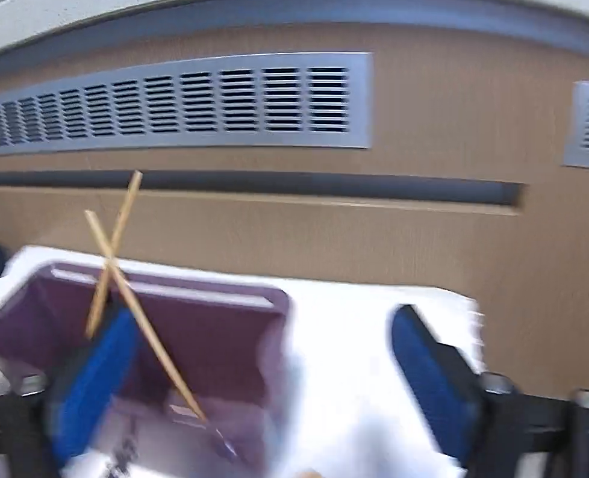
Input: How far from the camera would you say pixel x=197, y=328 is (mm)? Roughly is fine. Tell me briefly.
Output: 210 mm, roughly.
Input: I'd like the distance from the camera to pixel x=504, y=345. I need it in mm. Roughly is fine. Tell me briefly.
Output: 389 mm, roughly.
Input: What's the depth to pixel x=395, y=409 (mm)? Roughly is fine. Tell me briefly.
Output: 240 mm.
Input: What's the z-distance of pixel x=272, y=44 from the camera (mm)? Roughly is fine. Tell me briefly.
Output: Estimated at 265 mm.
Input: What's the straight distance from pixel x=362, y=49 over to pixel x=272, y=44 (mm)? Roughly is fine. Tell me briefly.
Output: Around 72 mm.
Input: Guess how far pixel x=484, y=127 is from the lens. I need it in mm. Roughly is fine. Tell me briefly.
Output: Estimated at 270 mm.
Input: What's the depth of pixel x=548, y=201 in this frame (mm)? Roughly is fine. Tell me briefly.
Output: About 291 mm.
